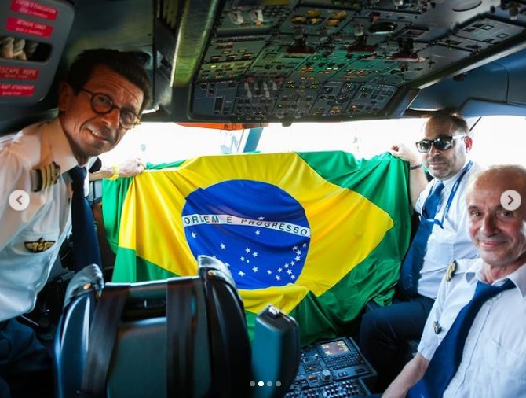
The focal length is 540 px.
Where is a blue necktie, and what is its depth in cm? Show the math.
Position in the image: (419, 245)
Edge pixels: (404, 294), (439, 181)
Size in the image = √((439 - 404)² + (294 - 181)²) = 118 px
Actual size ≈ 44.4 cm
Depth = focal length · actual size / size in the image = 540 · 44.4 / 118 = 203.2 cm
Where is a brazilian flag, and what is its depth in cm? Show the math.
Position in the image: (270, 229)
Edge pixels: (105, 215), (407, 241)
Size in the image = √((407 - 105)² + (241 - 215)²) = 303 px
Actual size ≈ 122.0 cm
Depth = focal length · actual size / size in the image = 540 · 122.0 / 303 = 217.4 cm
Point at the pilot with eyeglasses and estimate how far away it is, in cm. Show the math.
Position in the image: (425, 243)
Edge pixels: (382, 389), (458, 113)
Size in the image = √((458 - 382)² + (389 - 113)²) = 286 px
Actual size ≈ 104.2 cm
Depth = focal length · actual size / size in the image = 540 · 104.2 / 286 = 196.7 cm
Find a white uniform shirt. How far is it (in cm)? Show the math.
Position in the image: (447, 234)
Edge pixels: (431, 297), (473, 163)
Size in the image = √((473 - 431)² + (297 - 163)²) = 140 px
Actual size ≈ 49.6 cm
Depth = focal length · actual size / size in the image = 540 · 49.6 / 140 = 191.3 cm
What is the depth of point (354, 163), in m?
2.320
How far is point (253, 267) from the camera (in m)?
2.132
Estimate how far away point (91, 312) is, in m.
0.986
